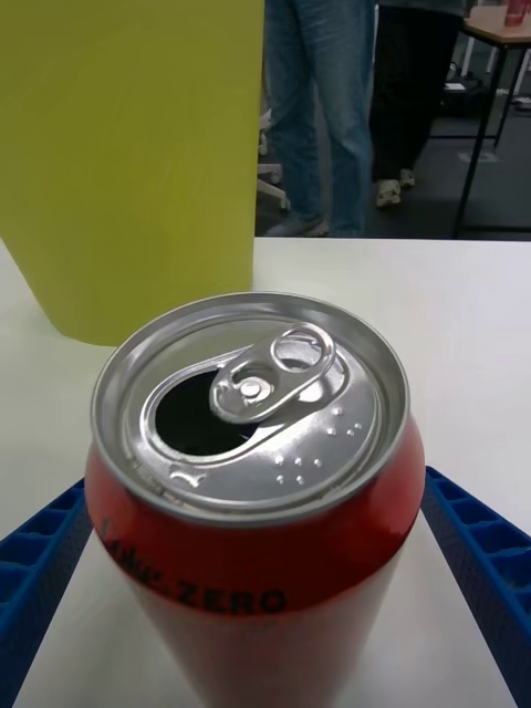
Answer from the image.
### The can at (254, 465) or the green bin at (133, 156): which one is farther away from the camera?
The green bin.

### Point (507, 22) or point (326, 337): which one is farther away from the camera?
Point (507, 22).

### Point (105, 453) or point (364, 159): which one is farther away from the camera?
Point (364, 159).

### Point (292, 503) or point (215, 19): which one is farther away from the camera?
Point (215, 19).

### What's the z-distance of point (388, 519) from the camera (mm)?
69 mm.

